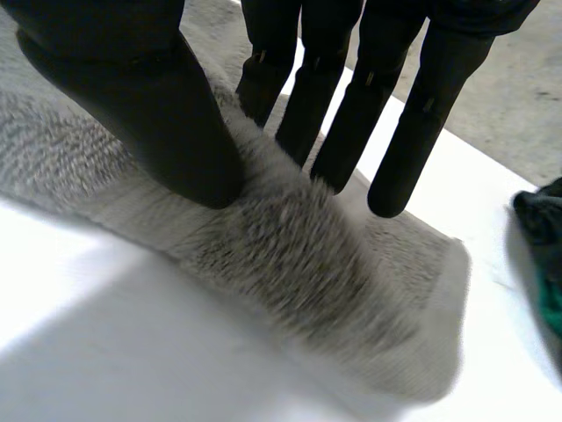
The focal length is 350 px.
What's the z-distance of the spot at <206, 404> from the camera?
Options: 112 millimetres | 44 millimetres | 70 millimetres | 28 millimetres

112 millimetres

Say how far the spot at <454, 396> is from the spot at <492, 331>.
Options: 16 millimetres | 31 millimetres | 60 millimetres | 117 millimetres

60 millimetres

How far is the spot at <454, 396> from where the picture was taken?
Options: 211 millimetres | 145 millimetres

145 millimetres

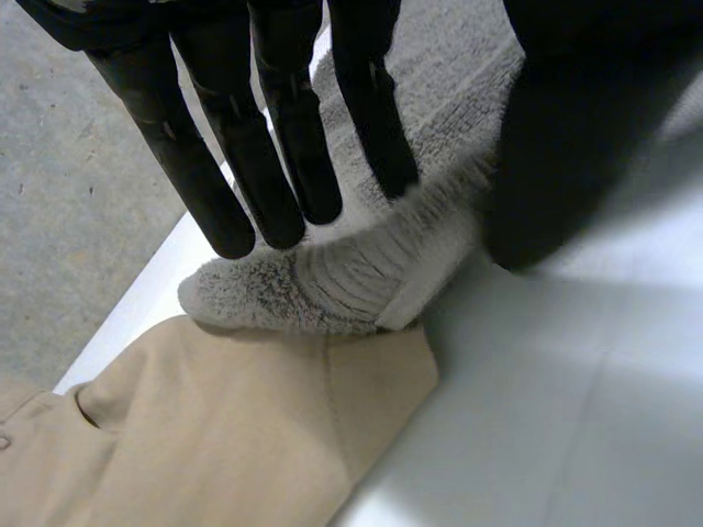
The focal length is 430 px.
What's the z-distance of the spot at <628, 448> from the camera?
Options: 191 millimetres | 50 millimetres | 26 millimetres | 98 millimetres

98 millimetres

Say how far the spot at <209, 477> is from the spot at <246, 156>.
Options: 24 millimetres | 210 millimetres | 102 millimetres | 49 millimetres

102 millimetres

How far is the spot at <246, 156> from where the picture was taken?
Options: 496 millimetres | 248 millimetres | 993 millimetres | 124 millimetres

124 millimetres

